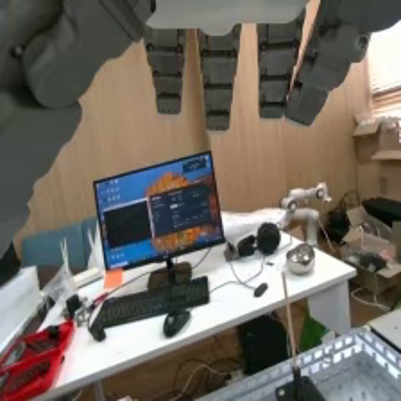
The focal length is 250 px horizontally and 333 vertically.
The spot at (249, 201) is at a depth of 2.8 meters.
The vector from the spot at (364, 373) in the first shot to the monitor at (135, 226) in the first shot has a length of 0.9 meters.
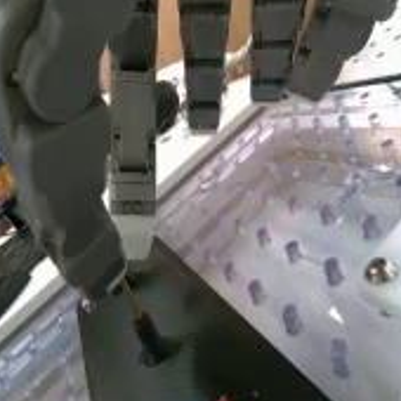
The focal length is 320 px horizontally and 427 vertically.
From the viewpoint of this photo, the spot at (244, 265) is 0.2 meters away.
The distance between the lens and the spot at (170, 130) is 0.9 meters.
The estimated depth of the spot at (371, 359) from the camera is 0.1 meters.
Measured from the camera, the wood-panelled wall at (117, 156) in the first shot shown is 2.7 meters away.
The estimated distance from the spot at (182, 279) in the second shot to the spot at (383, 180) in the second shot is 0.1 meters.
